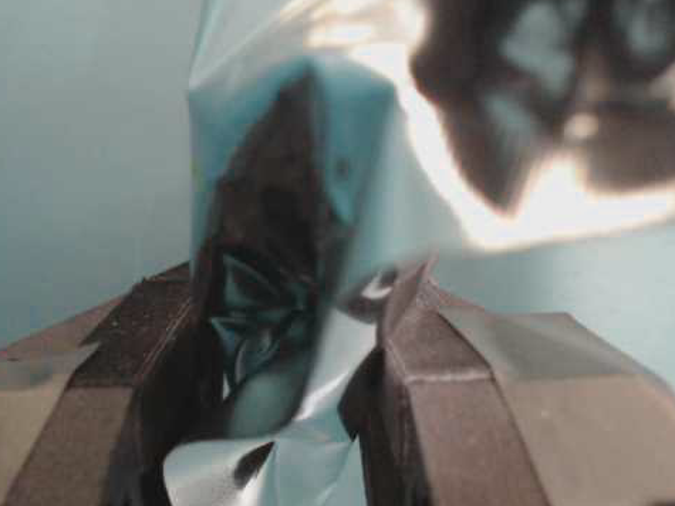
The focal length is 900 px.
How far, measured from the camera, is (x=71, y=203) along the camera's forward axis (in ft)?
0.555

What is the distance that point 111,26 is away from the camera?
0.610 ft

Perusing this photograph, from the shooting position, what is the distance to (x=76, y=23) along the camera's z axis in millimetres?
186

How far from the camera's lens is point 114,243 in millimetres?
166

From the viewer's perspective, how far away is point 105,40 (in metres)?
0.184

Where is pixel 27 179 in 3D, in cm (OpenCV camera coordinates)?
(-5.9, -1.4, 17.1)

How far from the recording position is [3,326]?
0.513ft

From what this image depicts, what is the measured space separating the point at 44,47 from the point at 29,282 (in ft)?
0.171

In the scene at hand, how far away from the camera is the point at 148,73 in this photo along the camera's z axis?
0.180 meters

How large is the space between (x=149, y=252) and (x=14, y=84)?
4.7 centimetres

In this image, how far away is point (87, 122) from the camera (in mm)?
176

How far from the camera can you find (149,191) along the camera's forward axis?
0.170m

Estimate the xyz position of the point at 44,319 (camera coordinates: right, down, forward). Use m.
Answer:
(-0.051, 0.012, 0.157)

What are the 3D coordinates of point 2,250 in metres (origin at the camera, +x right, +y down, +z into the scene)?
(-0.062, 0.000, 0.164)
